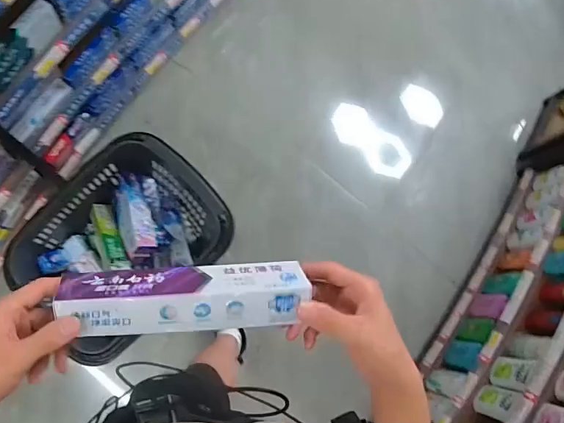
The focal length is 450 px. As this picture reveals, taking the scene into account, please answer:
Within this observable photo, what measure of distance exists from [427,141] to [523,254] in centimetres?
58.9

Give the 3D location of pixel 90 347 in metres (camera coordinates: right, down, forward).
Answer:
(-0.423, 0.301, 0.912)

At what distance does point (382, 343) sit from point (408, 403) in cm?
7.3

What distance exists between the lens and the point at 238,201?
1531mm

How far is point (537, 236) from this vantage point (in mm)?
1339

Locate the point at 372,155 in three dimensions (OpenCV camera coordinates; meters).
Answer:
(0.814, -0.499, 3.969)

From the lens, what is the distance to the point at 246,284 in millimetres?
373

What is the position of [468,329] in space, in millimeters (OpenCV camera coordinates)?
(616, 358, 1350)

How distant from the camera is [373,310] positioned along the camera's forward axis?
402 millimetres

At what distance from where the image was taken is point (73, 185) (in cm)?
103.7

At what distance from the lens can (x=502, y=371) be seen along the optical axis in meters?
1.066

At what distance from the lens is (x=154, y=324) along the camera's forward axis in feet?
1.163

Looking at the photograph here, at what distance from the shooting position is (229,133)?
1.553 metres

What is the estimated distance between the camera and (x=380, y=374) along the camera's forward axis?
0.390 metres

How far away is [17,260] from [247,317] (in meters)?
0.866
